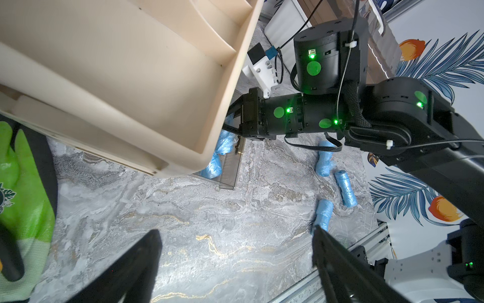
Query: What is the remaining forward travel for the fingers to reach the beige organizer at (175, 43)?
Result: 12.1 centimeters
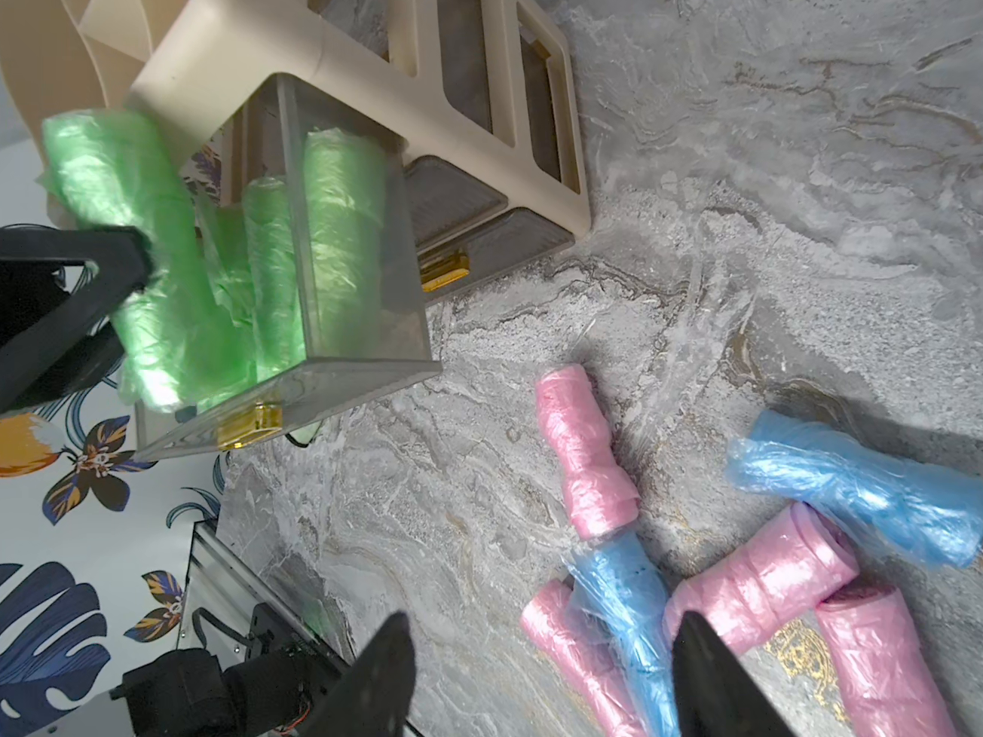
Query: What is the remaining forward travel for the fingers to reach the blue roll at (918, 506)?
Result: 10.5 centimeters
